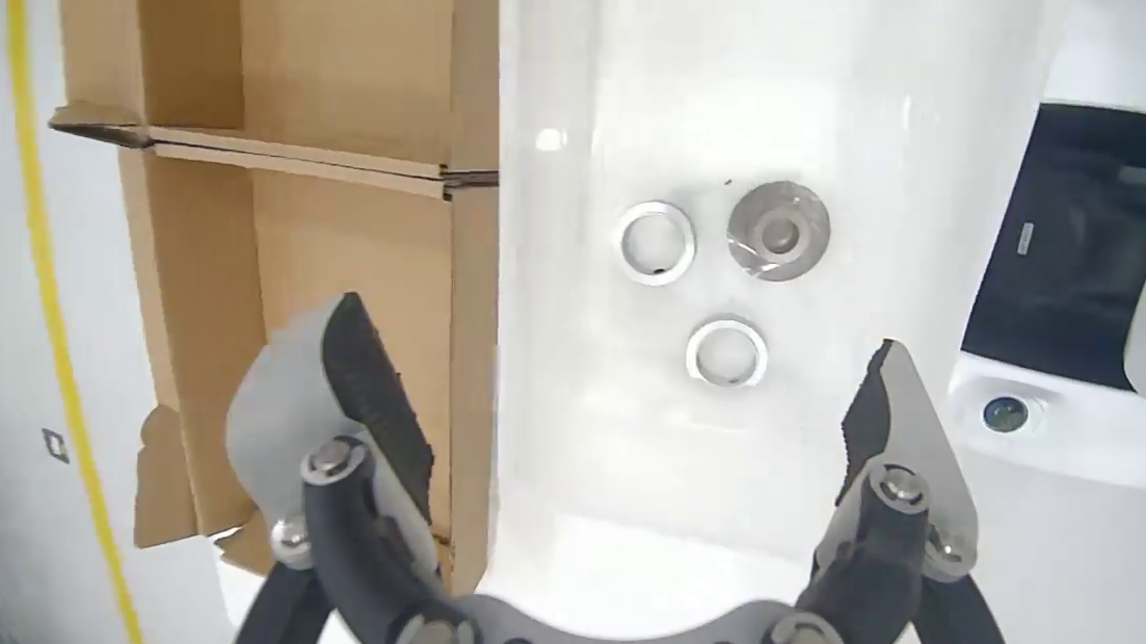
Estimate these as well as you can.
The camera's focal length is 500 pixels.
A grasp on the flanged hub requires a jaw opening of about 2.1 in.
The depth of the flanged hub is 10.4 in.
